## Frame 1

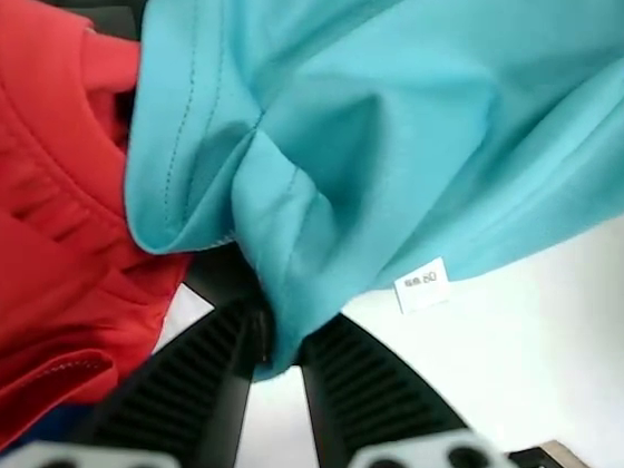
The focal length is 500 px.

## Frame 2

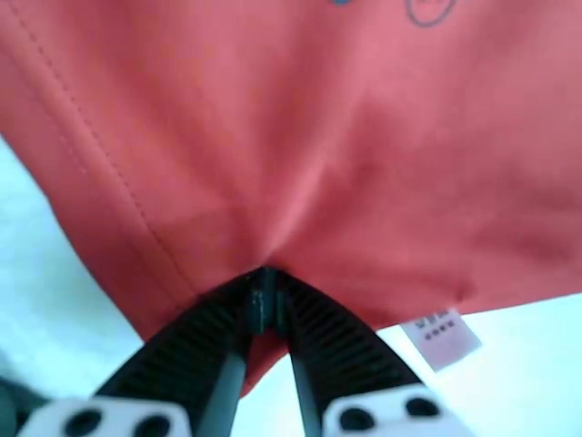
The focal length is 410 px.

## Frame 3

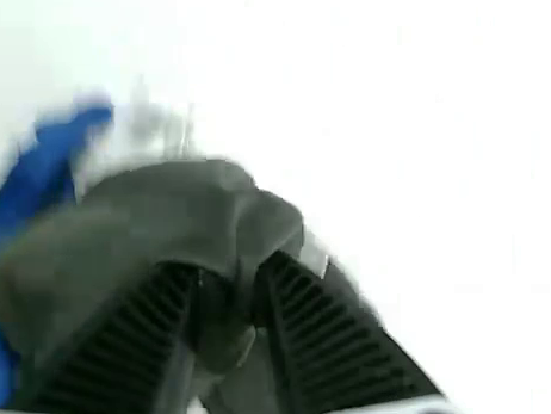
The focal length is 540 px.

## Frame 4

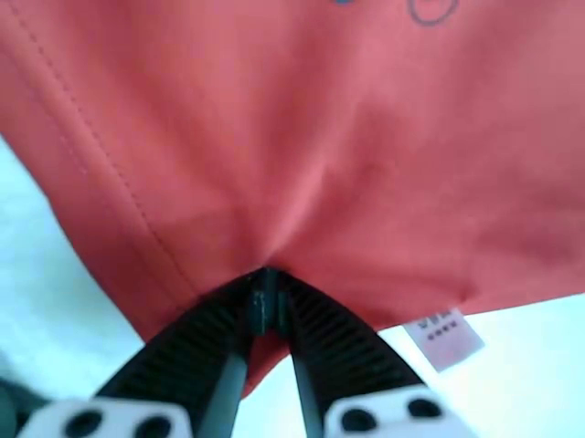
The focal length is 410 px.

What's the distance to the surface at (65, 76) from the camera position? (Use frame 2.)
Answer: Around 93 mm.
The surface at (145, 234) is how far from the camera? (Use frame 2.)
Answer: 113 mm, roughly.
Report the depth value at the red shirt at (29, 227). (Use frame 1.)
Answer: 122 mm, roughly.
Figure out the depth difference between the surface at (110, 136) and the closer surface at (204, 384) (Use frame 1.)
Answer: Looks like 28 mm.
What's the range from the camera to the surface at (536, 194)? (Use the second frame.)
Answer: I'd estimate 130 mm.
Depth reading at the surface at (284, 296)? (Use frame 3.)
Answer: The camera is 110 mm from the surface at (284, 296).
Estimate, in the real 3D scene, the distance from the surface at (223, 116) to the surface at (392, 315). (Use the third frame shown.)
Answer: Estimated: 154 mm.
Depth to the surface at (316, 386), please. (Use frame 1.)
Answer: 102 mm.
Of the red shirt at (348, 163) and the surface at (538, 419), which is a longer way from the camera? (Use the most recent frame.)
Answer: The surface at (538, 419) sits farther back.
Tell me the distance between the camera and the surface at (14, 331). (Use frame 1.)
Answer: Close to 142 mm.
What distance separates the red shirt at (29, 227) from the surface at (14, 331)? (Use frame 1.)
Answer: ~38 mm
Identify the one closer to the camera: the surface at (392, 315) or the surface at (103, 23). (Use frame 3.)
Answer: That's the surface at (392, 315).
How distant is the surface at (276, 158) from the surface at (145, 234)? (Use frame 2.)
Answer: Around 42 mm.
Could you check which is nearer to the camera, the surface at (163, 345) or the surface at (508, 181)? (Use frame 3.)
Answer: The surface at (163, 345) is nearer.
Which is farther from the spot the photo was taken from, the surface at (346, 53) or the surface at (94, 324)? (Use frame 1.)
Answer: The farther one is the surface at (94, 324).
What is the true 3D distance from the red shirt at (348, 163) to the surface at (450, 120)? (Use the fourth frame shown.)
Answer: Looks like 29 mm.
